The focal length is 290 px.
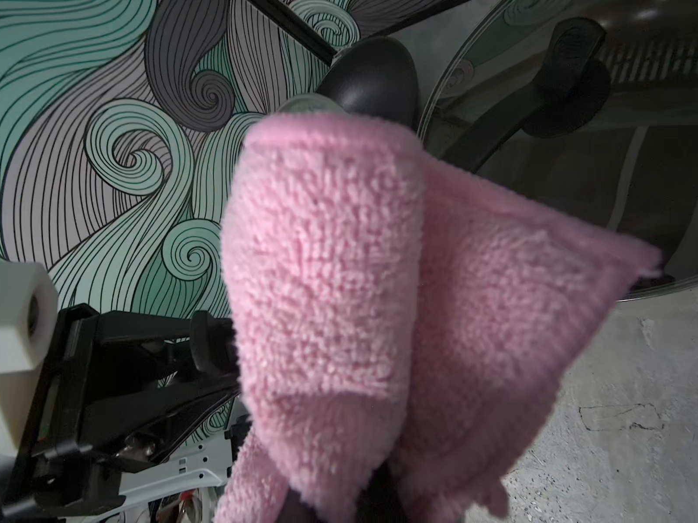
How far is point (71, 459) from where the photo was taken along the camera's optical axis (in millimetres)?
137

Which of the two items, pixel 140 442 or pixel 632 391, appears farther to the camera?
pixel 632 391

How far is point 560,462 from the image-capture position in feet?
0.981

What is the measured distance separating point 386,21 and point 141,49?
480mm

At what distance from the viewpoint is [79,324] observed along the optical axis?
16.8 centimetres

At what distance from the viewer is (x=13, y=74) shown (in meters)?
0.430

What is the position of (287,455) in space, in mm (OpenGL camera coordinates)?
(-13, -37, -61)

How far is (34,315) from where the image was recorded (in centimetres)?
10.9

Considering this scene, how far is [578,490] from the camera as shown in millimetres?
287

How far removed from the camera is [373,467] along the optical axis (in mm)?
63

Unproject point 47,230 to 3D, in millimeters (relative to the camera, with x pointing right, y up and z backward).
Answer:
(-531, 52, -493)

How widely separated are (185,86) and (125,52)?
102 mm

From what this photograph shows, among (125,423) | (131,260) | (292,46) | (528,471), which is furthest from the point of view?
(292,46)

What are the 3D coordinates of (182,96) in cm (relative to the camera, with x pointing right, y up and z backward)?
(-34.0, 31.3, -58.0)

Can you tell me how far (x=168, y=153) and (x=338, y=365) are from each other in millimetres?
681

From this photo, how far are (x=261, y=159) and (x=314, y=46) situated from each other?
2.713 feet

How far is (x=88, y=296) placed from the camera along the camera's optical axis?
549 millimetres

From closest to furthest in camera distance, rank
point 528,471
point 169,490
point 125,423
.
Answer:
point 125,423 < point 528,471 < point 169,490

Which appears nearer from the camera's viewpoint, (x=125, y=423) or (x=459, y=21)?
(x=125, y=423)

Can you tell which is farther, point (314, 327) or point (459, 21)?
point (459, 21)

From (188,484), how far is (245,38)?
0.778 metres

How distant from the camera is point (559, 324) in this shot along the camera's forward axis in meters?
0.062

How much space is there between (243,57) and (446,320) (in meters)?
0.757
